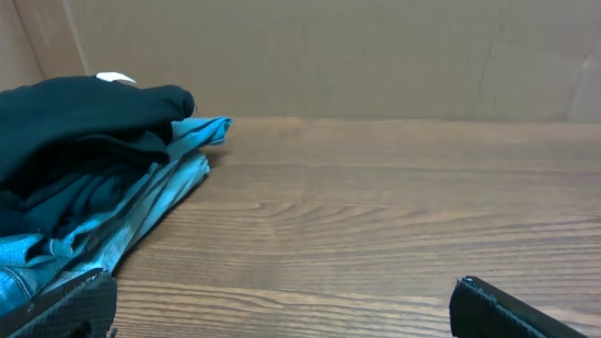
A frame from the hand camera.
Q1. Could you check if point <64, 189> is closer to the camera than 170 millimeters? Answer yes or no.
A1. No

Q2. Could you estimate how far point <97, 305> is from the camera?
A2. 85 millimeters

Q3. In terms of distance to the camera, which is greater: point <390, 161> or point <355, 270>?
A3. Point <390, 161>

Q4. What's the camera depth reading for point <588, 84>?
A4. 564 millimeters

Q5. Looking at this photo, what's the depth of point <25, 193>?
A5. 235 millimeters

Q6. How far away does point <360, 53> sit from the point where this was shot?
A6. 558 millimeters

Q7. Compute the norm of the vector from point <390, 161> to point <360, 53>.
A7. 187 millimeters

